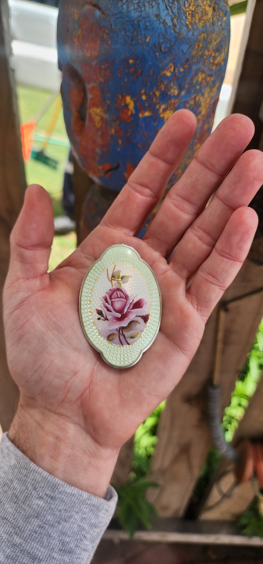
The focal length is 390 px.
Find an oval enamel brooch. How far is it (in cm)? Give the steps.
Position in the image: (120, 306)
Edges: (119, 245), (122, 367)
Size in the image = sqrt((122 - 119)^2 + (367 - 245)^2) = 122 px
Actual size: about 6.2 cm
Depth = focal length * actual size / size in the image = 390 * 6.2 / 122 = 19.8 cm
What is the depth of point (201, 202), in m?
0.202
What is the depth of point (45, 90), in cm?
20.7
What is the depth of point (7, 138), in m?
0.223
